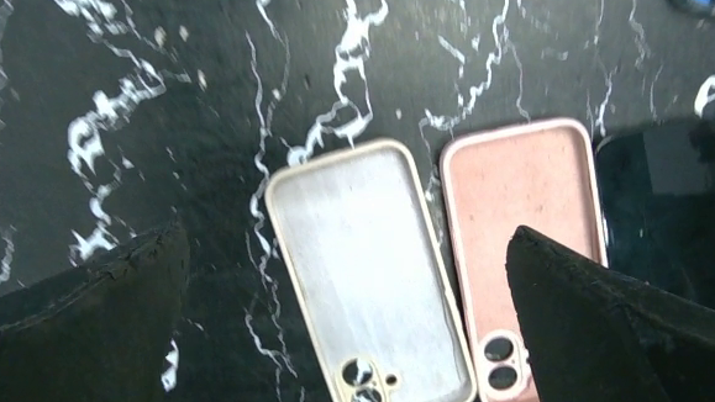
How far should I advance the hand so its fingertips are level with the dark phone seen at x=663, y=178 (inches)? ~3.6in.
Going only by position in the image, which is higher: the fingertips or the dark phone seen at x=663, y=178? The dark phone seen at x=663, y=178.
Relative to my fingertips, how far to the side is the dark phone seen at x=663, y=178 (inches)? Right: 6.4in.
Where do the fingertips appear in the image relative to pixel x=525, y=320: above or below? Above.
